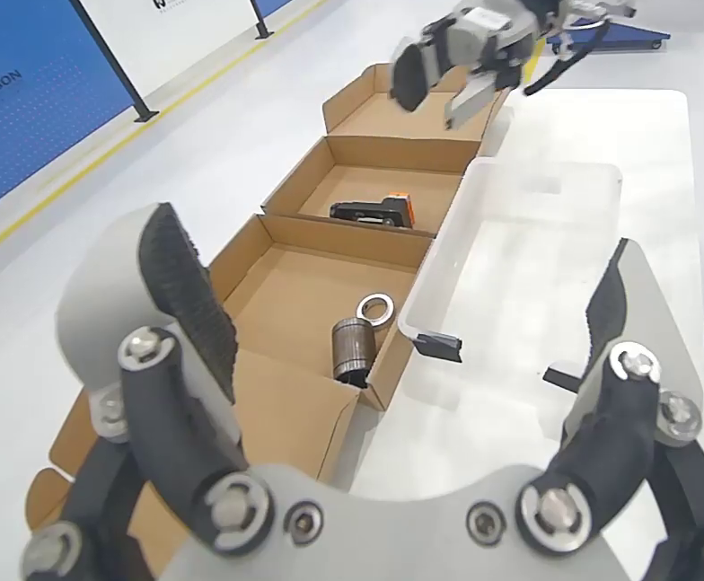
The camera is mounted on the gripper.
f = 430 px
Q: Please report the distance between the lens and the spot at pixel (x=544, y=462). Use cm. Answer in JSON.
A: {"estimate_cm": 41.6}
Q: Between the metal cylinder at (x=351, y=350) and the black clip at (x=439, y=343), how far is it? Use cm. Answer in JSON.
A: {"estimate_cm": 11.7}
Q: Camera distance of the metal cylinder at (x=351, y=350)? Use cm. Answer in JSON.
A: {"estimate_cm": 50.0}
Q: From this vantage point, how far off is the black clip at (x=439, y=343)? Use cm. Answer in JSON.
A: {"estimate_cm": 42.1}
